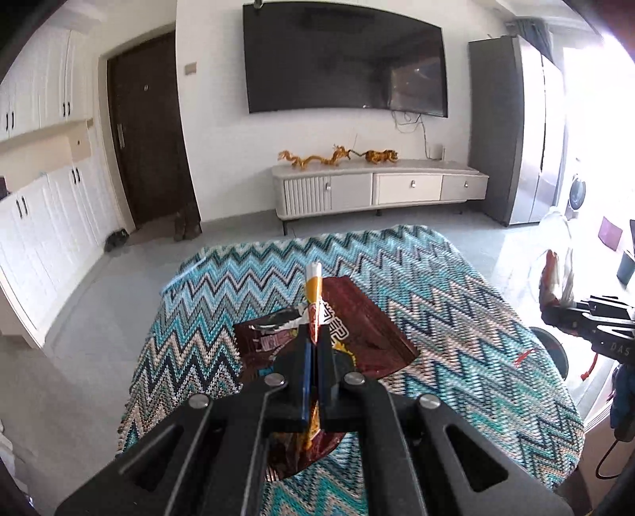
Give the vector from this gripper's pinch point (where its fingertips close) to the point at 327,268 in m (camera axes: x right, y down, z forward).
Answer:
(0.025, -0.033, 0.315)

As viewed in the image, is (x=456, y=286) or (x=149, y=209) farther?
(x=149, y=209)

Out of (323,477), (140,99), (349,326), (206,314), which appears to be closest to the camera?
(349,326)

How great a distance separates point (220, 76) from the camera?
3.780ft

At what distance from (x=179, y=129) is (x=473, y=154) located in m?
2.52

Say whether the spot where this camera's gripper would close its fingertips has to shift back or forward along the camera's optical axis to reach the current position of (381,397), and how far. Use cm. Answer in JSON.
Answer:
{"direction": "back", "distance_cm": 6.3}

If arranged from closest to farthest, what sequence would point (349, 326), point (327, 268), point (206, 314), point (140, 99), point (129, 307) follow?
point (349, 326), point (206, 314), point (327, 268), point (129, 307), point (140, 99)

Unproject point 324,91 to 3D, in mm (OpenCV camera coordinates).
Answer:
(66, -1182, 1317)

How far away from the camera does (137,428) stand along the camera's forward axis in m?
0.19

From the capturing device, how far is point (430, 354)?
10.81 inches

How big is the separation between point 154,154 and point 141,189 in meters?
0.41

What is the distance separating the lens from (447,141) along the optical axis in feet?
5.64

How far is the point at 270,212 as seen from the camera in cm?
174.8

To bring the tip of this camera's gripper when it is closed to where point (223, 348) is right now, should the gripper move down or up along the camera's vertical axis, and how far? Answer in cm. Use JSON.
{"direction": "down", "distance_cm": 7.5}

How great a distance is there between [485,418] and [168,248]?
1.94 metres

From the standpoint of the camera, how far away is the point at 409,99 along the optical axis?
4.683 feet

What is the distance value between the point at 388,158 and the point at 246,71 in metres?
1.17

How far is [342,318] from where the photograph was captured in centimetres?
14.3

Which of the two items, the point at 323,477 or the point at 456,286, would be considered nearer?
the point at 323,477

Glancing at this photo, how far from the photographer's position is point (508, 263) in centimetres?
119.9

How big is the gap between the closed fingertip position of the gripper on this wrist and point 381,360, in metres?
0.04

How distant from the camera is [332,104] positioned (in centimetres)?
138.3

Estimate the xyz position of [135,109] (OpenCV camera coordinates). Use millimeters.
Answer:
(-1714, -1525, 1483)

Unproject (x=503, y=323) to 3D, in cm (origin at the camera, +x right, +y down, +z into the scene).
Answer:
(29.9, 8.7, 29.2)

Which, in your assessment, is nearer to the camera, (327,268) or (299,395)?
(299,395)

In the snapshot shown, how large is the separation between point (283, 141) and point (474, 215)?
1.70 m

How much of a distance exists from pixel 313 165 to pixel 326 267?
1.25 meters
